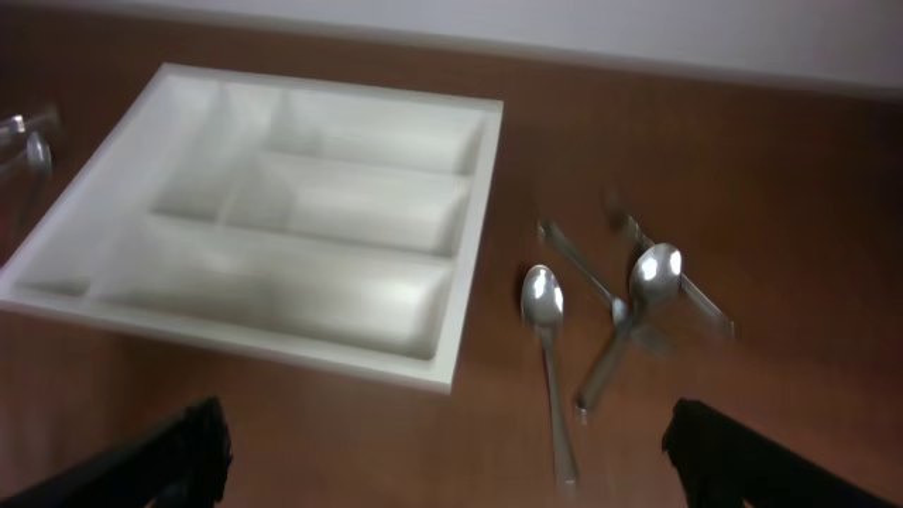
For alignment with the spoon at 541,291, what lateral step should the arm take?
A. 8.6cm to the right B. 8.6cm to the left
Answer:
A
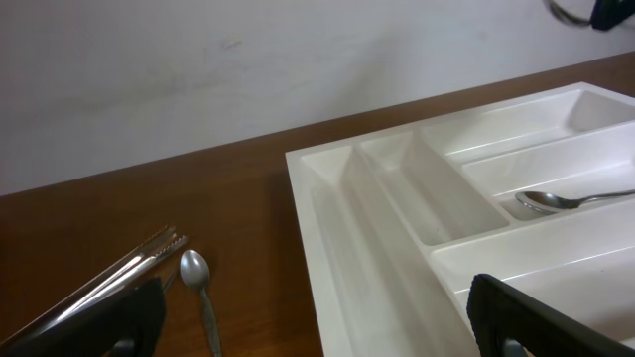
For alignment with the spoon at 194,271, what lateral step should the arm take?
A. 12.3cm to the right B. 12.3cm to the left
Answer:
B
